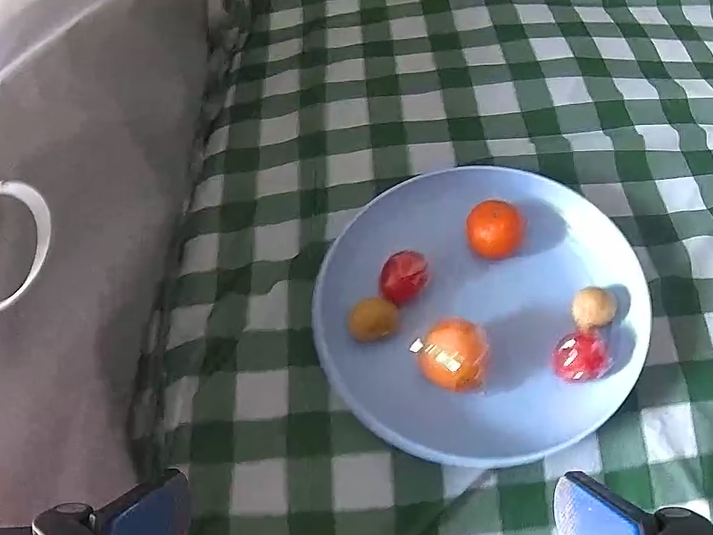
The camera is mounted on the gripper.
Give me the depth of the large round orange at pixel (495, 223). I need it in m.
0.334

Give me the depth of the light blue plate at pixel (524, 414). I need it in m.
0.301

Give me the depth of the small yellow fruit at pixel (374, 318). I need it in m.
0.324

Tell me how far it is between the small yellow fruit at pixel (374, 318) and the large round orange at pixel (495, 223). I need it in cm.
9.5

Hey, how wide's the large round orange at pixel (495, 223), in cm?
3.6

